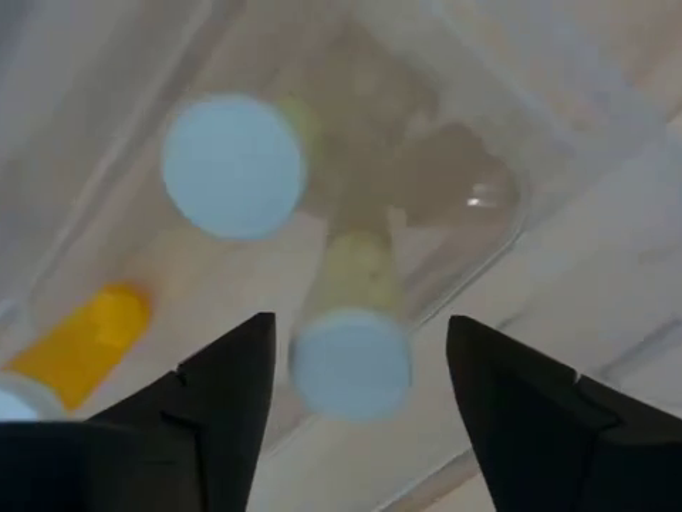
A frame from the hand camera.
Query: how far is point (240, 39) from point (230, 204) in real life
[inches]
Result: Roughly 2.9 in.
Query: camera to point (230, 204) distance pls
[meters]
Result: Roughly 0.086 m.
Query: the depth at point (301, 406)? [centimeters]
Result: Roughly 18.6 cm.
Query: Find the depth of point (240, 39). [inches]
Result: Roughly 5.3 in.
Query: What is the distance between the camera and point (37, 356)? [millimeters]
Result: Roughly 121 mm.
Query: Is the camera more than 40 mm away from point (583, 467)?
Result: Yes.
